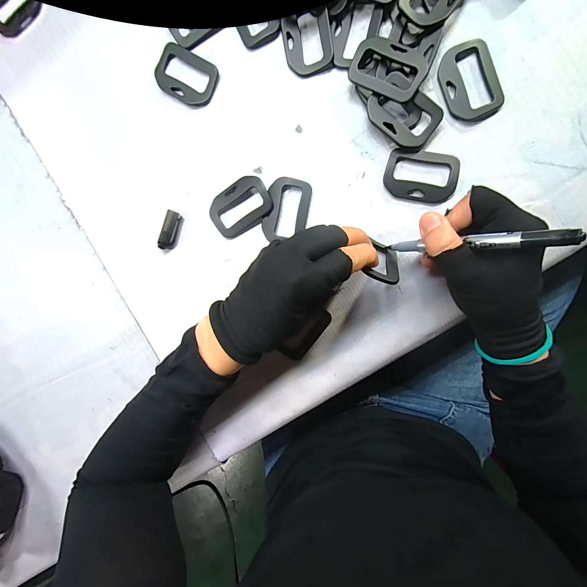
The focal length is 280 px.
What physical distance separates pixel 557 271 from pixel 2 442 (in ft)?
2.306

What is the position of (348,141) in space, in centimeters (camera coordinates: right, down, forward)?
(5.0, -13.9, 25.4)

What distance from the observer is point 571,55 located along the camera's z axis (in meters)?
0.225

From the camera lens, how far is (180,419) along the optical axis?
9.03 inches

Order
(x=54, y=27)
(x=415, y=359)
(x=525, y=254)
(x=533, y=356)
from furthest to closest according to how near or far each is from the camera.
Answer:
1. (x=415, y=359)
2. (x=54, y=27)
3. (x=533, y=356)
4. (x=525, y=254)

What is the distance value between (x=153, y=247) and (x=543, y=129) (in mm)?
368

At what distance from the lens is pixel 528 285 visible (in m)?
0.189

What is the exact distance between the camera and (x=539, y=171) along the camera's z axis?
9.24 inches

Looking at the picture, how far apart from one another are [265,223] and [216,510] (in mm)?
1363

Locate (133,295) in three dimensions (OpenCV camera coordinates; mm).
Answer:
(-170, 2, 294)

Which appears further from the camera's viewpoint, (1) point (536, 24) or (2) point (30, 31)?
(2) point (30, 31)

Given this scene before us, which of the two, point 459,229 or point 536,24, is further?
point 536,24

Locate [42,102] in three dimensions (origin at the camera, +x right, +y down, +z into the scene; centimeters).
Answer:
(-26.4, -20.0, 29.1)

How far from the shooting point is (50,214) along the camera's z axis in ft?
0.985

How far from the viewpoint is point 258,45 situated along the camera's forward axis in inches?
10.12

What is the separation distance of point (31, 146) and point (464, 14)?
43.3 centimetres

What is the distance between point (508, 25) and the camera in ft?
0.744

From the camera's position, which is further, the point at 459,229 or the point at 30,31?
the point at 30,31

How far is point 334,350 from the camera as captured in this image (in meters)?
0.271

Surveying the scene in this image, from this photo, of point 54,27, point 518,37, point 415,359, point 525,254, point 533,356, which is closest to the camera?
point 525,254

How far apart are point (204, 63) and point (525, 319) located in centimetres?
34.7

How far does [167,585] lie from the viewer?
19.4 centimetres

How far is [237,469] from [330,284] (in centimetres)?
126.4
